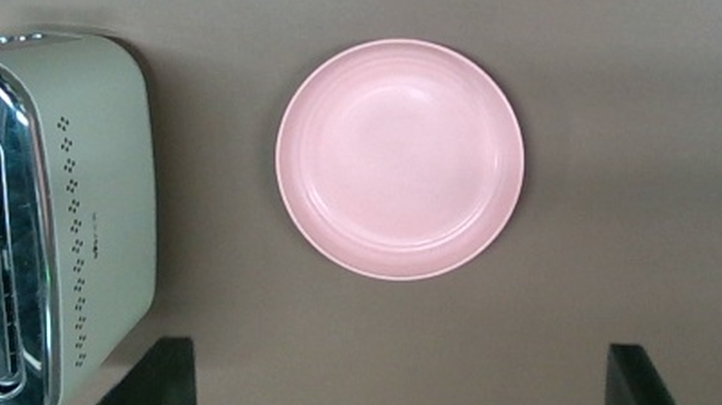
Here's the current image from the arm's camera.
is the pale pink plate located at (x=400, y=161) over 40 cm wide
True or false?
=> False
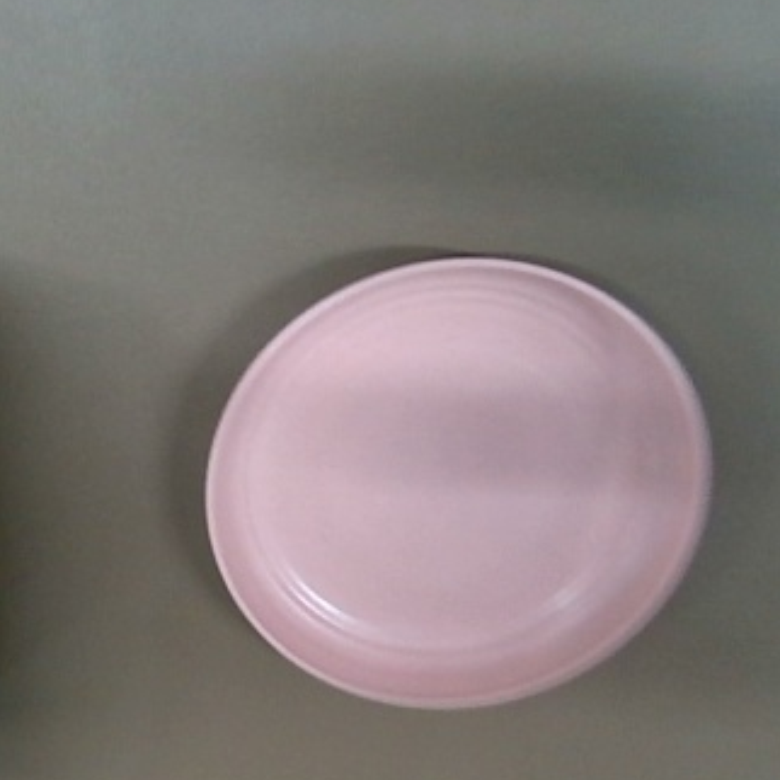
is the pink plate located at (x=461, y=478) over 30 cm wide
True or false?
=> False
